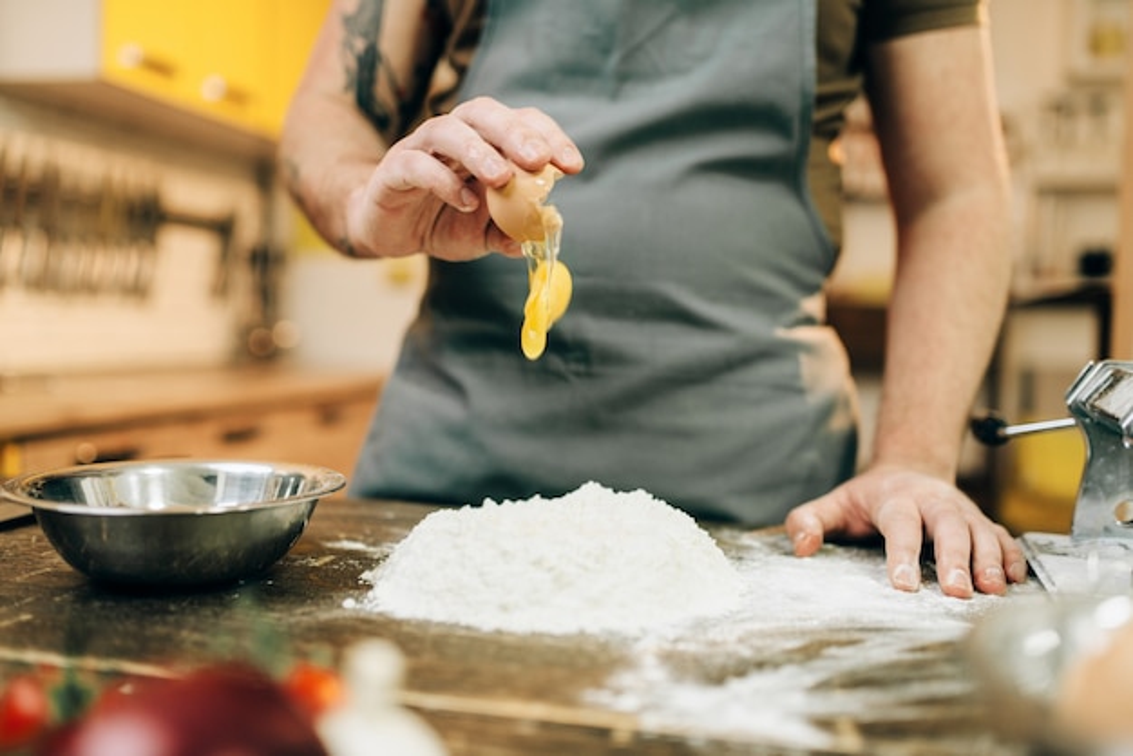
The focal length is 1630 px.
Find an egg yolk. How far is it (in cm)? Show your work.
Pixel: (543, 286)
Edges: (534, 359), (552, 208)
Apparent span = sqrt((552 - 534)^2 + (359 - 208)^2) = 152 px
True span: about 9.4 cm
Distance = focal length * true span / apparent span = 1630 * 9.4 / 152 = 100.8 cm
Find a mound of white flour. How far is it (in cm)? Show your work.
Pixel: (558, 567)
Edges: (366, 574), (728, 563)
Apparent span = sqrt((728 - 366)^2 + (574 - 563)^2) = 362 px
True span: about 19.9 cm
Distance = focal length * true span / apparent span = 1630 * 19.9 / 362 = 89.6 cm
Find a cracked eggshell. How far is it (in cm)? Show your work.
Pixel: (523, 203)
Edges: (507, 234), (549, 163)
Apparent span = sqrt((549 - 507)^2 + (234 - 163)^2) = 82 px
True span: about 4.8 cm
Distance = focal length * true span / apparent span = 1630 * 4.8 / 82 = 95.4 cm
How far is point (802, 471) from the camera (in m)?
1.22
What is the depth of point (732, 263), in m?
1.22
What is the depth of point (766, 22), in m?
1.22
